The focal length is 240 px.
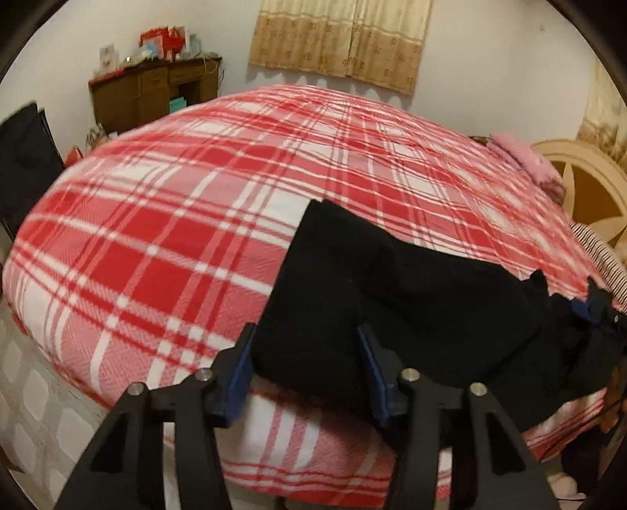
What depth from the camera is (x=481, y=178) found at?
460 millimetres

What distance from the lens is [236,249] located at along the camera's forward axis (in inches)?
6.07

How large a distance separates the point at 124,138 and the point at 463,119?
2.59 meters

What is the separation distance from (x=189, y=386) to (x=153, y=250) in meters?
0.10

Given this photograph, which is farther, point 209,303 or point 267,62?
point 267,62

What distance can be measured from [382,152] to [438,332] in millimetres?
352

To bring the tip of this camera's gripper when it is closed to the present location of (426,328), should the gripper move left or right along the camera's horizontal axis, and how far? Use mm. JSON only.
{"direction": "right", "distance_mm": 73}

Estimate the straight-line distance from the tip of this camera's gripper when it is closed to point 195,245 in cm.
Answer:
9.0

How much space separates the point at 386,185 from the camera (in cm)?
28.1

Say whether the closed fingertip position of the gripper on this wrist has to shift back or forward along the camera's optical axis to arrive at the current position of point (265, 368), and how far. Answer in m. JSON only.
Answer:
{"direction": "back", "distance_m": 0.031}

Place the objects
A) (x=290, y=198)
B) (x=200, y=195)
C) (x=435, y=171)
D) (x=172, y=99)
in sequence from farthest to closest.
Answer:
(x=172, y=99) > (x=435, y=171) > (x=290, y=198) > (x=200, y=195)

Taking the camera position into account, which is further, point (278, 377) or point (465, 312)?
point (465, 312)

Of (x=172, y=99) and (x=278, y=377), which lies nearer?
(x=278, y=377)

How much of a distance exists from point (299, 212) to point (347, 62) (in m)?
2.13

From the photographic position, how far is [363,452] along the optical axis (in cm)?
10.1

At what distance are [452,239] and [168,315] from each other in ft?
0.89

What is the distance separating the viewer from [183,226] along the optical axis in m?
0.15

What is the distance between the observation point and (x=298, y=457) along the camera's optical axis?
97 mm

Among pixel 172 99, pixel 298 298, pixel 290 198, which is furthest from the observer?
pixel 172 99

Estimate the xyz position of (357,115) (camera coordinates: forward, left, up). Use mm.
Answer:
(585, -147, 440)

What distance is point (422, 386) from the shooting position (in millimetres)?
68

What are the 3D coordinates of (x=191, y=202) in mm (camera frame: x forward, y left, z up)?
(170, 91, 52)

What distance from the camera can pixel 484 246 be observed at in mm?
234

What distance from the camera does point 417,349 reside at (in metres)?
0.12

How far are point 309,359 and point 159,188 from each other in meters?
0.18

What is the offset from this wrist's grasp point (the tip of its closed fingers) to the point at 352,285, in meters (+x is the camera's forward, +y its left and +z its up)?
(0.008, -0.027, 0.024)

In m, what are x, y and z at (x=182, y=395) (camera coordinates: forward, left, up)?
(0.063, 0.041, -0.042)
